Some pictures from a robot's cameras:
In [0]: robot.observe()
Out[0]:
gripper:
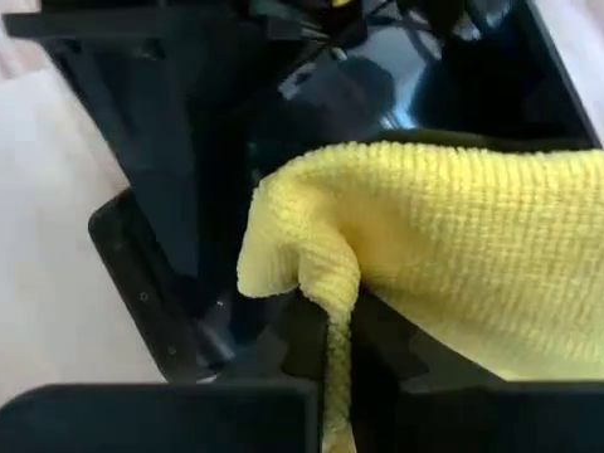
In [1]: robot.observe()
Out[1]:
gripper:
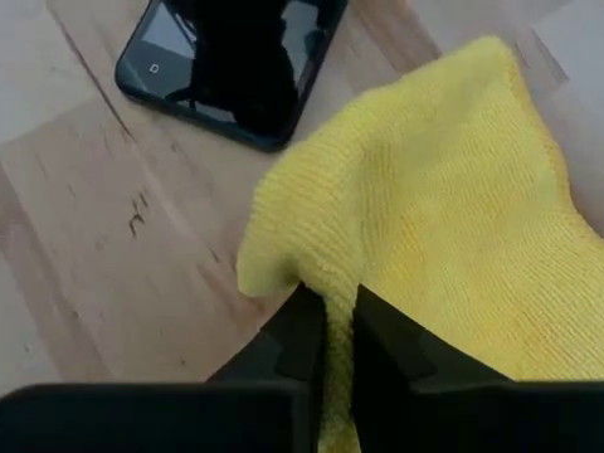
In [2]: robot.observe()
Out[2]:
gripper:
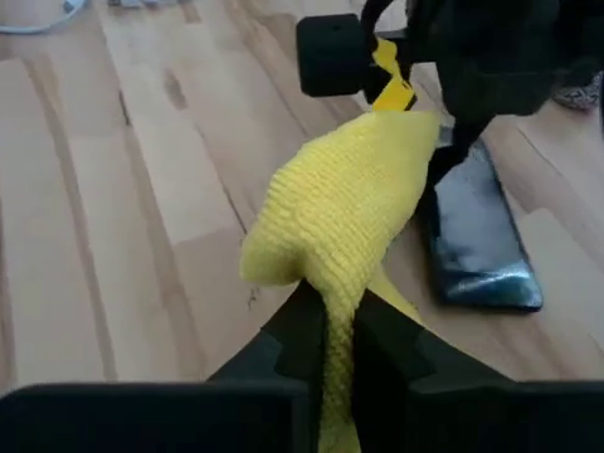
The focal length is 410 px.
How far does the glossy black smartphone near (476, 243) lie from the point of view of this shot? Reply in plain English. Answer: Around 0.273m.
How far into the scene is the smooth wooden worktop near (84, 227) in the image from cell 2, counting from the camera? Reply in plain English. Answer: 0.248m from the camera.
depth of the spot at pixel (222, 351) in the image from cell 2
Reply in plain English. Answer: 0.220m from the camera.
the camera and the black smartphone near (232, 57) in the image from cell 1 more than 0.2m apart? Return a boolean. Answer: False
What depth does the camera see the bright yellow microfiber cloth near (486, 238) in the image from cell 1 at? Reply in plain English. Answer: About 0.155m.
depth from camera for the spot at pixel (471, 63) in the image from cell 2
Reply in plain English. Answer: Looks like 0.195m.
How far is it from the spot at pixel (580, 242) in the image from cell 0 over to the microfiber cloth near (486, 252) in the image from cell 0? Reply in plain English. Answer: Roughly 0.018m in a straight line.
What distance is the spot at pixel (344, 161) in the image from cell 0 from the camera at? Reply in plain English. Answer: Maybe 0.087m.
